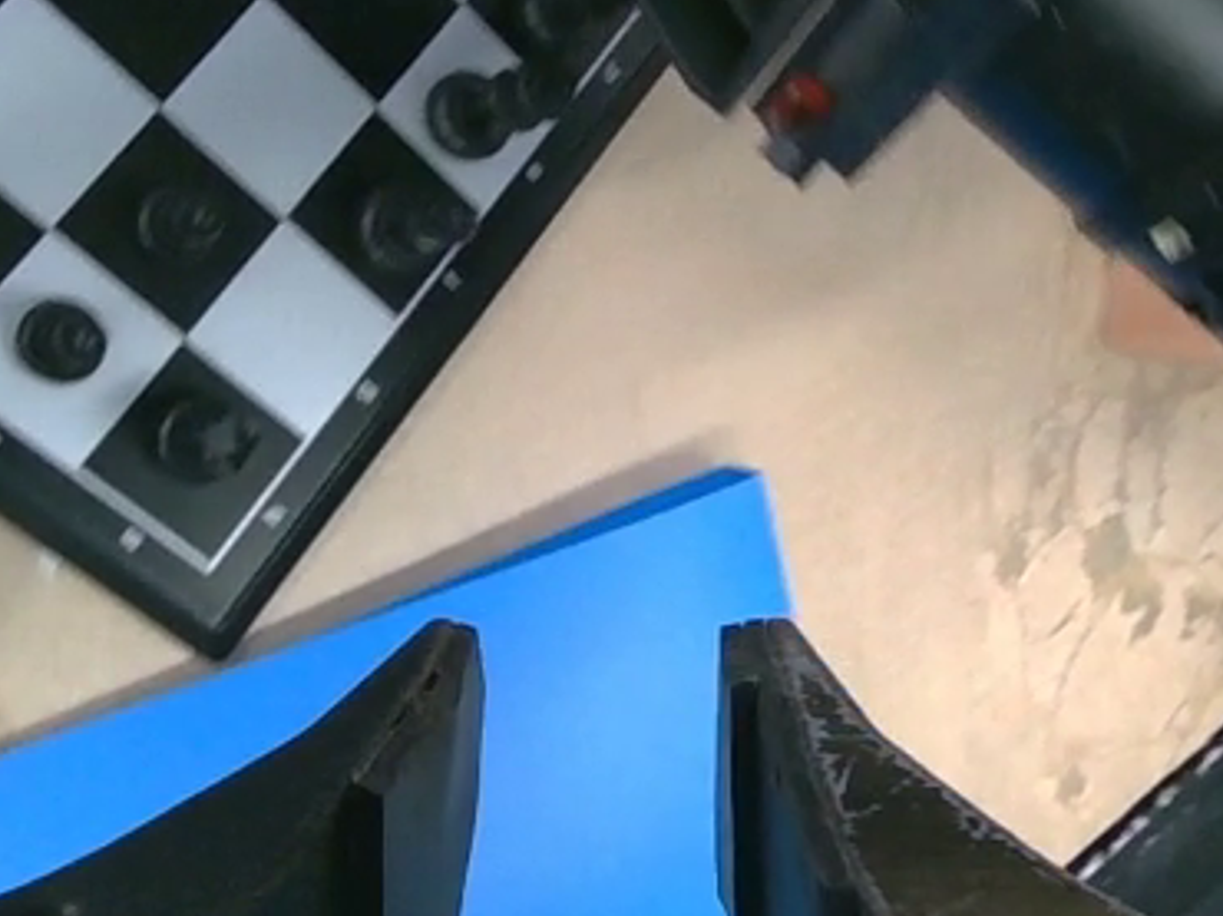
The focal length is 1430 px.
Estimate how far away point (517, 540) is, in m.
0.34
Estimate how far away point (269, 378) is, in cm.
28.6
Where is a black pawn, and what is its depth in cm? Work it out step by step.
Location: (411, 223)
Opposite edges: (361, 229), (471, 229)
Span in the image = 471 − 361 = 110 px
Physical span ≈ 2.4 cm
Distance = focal length × physical span / span in the image = 1430 × 2.4 / 110 = 31.2 cm
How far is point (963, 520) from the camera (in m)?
0.42
